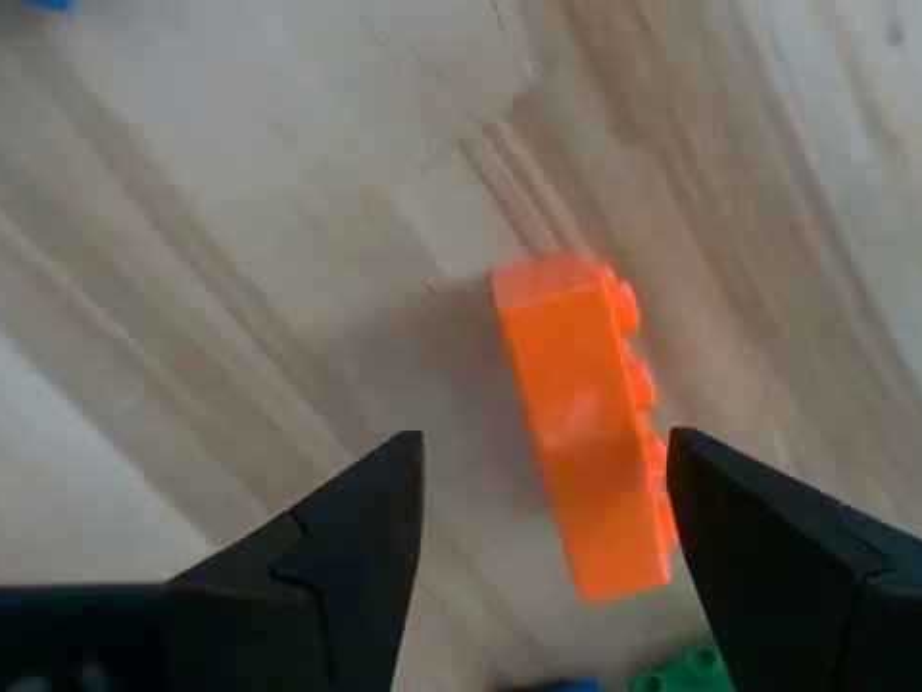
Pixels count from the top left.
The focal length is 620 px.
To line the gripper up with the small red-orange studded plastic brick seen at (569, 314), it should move 0.002 m to the right and 0.025 m up.
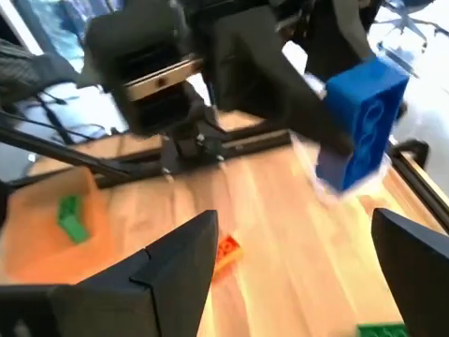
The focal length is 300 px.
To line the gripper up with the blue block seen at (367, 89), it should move 0.035 m to the right and 0.041 m up.
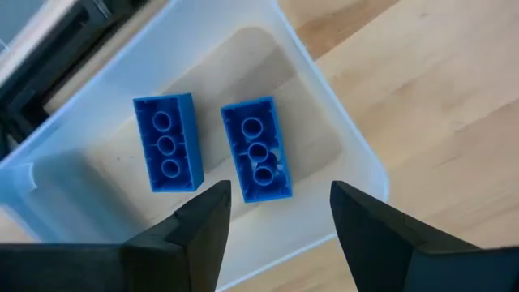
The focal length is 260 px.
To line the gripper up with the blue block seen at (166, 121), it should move 0.073 m to the left and 0.013 m up.
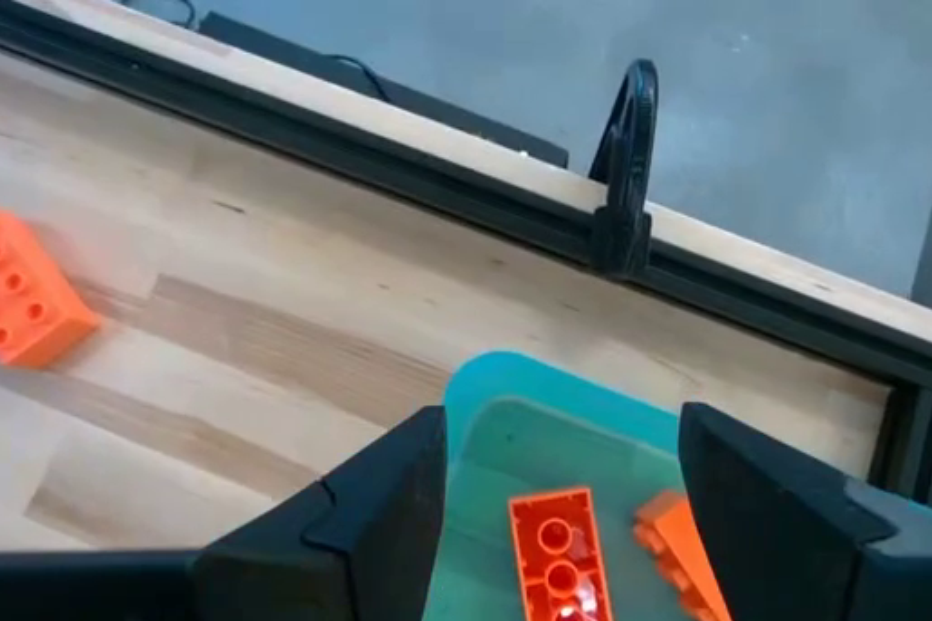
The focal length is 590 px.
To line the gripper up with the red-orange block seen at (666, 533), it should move 0.046 m to the right and 0.092 m down.
